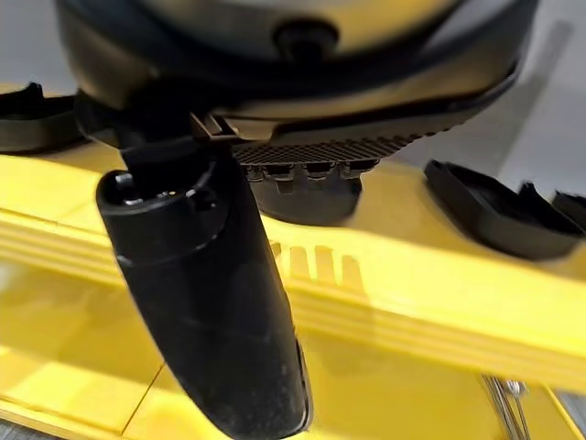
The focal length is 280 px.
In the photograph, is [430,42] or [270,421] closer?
[430,42]

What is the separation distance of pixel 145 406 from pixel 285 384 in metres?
0.57

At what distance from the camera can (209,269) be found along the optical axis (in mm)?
59

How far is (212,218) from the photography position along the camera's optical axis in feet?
0.19

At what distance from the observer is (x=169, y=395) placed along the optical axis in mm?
522

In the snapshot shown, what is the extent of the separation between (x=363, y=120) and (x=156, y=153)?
4.2 centimetres

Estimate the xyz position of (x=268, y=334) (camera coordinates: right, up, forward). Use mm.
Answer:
(-6, -28, 73)

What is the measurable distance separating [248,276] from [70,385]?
66.4 cm

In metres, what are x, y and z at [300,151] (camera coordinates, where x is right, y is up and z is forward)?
(0.002, 0.018, 0.065)

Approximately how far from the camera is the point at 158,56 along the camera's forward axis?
0.04 metres

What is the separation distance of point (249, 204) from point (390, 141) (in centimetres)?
3.5

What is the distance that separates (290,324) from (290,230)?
7.89 inches

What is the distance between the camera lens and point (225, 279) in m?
0.06

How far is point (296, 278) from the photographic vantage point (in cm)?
22.6

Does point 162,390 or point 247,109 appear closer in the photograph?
point 247,109

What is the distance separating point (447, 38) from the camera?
4.2 centimetres

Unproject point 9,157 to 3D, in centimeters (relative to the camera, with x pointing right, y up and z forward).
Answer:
(-34.2, 8.4, 33.0)

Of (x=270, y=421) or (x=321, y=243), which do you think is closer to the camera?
(x=270, y=421)

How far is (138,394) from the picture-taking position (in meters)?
0.51

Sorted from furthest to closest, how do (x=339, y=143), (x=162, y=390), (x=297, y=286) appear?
(x=162, y=390), (x=297, y=286), (x=339, y=143)

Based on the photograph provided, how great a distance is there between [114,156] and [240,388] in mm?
412

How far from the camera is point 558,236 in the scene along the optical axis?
31.9 cm

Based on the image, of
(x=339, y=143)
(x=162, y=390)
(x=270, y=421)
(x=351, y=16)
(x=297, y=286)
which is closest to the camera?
(x=351, y=16)
